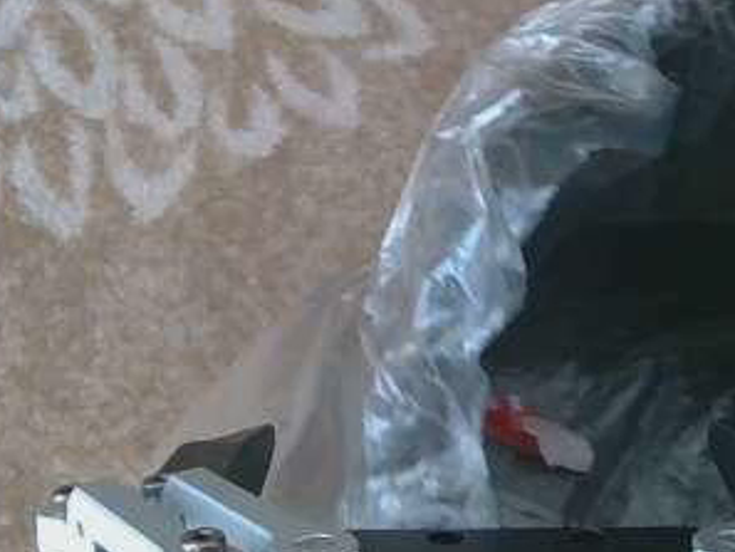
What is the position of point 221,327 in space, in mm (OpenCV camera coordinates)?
(-63, 22, 432)

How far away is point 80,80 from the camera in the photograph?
456 mm

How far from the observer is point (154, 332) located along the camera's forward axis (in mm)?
427

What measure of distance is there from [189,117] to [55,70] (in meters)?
0.064

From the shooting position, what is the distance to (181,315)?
0.431m

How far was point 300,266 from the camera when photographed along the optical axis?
44.6 centimetres

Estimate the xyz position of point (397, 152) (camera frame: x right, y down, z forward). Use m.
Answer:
(0.015, -0.060, 0.472)

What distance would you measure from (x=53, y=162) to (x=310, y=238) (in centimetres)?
11.9

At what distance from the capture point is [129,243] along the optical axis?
0.437 metres

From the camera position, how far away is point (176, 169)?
45.0cm

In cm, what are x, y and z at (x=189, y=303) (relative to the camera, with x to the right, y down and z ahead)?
(-7.7, 1.1, 43.3)

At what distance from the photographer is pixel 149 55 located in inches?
18.31

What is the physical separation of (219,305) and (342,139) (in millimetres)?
100

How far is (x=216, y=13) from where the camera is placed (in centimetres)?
47.7

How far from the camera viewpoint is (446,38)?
1.626 feet
